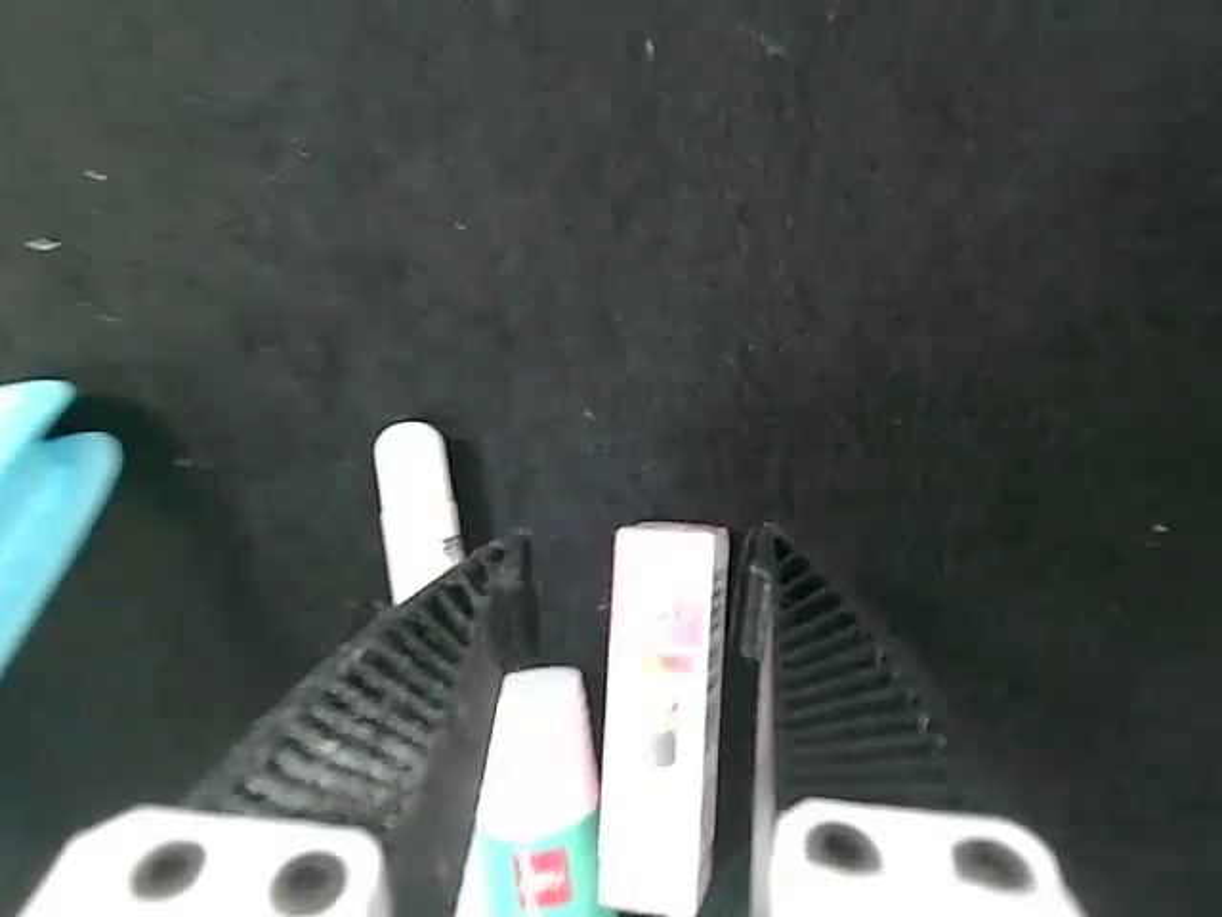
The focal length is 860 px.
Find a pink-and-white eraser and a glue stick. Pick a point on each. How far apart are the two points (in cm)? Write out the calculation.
Pink-and-white eraser: at (663, 705), depth ~ 13.9 cm
Glue stick: at (535, 810), depth ~ 14.5 cm
Offset in the image plane ~ 2.8 cm
Depth offset = 14.5 - 13.9 = 0.6 cm
Distance = sqrt(offset in the image plane**2 + depth offset**2) = sqrt(2.8**2 + 0.6**2) = 2.9 cm
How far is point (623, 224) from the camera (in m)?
0.16
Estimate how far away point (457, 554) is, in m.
0.16
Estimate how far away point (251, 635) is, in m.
0.18
